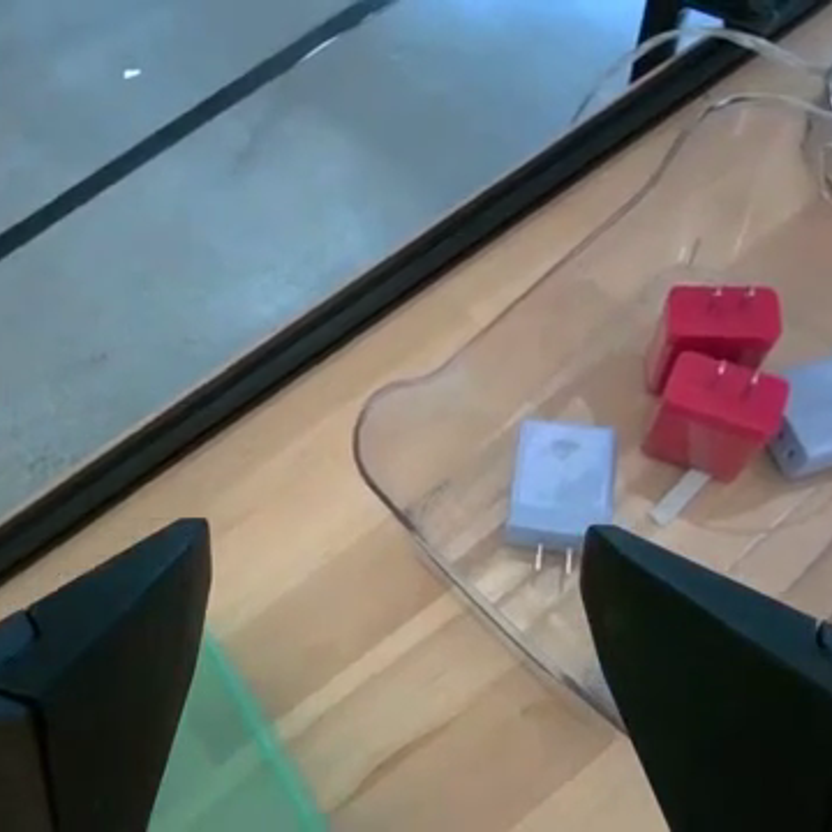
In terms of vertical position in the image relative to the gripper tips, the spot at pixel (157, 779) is further down.
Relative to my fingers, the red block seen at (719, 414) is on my right.
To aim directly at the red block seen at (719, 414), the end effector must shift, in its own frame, down.
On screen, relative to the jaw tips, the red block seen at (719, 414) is higher.
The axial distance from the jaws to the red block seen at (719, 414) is 0.201 meters.
